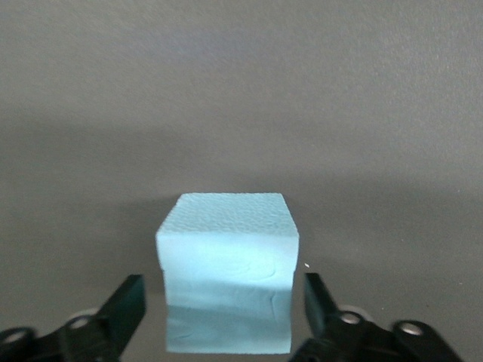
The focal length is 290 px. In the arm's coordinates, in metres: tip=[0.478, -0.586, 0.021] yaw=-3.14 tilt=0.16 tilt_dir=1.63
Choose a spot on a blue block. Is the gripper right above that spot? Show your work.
Blue block: pixel (227, 271)
Going straight down, the gripper lands at: (225, 294)
Offset right in the picture ≈ 0.003 m
Offset up in the picture ≈ 0.034 m
Picture right, in the arm's axes = (cos(yaw), sin(yaw)) = (cos(-3.14), sin(-3.14)) = (-1.000, -0.002)
Picture up, in the arm's axes = (-sin(yaw), cos(yaw)) = (0.002, -1.000)
Move = offset right × picture right + offset up × picture up = 0.003 × (-1.000, -0.002) + 0.034 × (0.002, -1.000) = (-0.003, -0.034) m
New position = tip + move = (0.478, -0.586) + (-0.003, -0.034) = (0.475, -0.620) m
Distance to move = √((-0.003)² + (-0.034)²) = 0.034 m
Lined up (within 0.02 m)? 0.034 ≥ 0.02, so no
